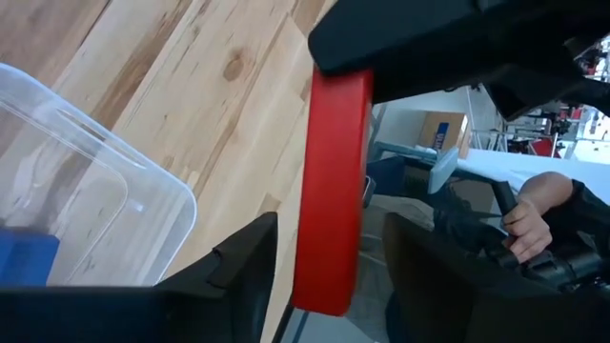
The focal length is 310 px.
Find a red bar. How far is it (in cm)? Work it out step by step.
Location: (339, 109)
Edges: (321, 313), (343, 76)
Size in pixels = √((343 - 321)² + (313 - 76)²) = 238 px
True size ≈ 7.3 cm
Distance from the camera = focal length × true size / size in pixels = 310 × 7.3 / 238 = 9.5 cm
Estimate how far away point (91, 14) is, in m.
0.213
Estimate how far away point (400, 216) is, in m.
0.101
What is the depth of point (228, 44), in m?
0.303
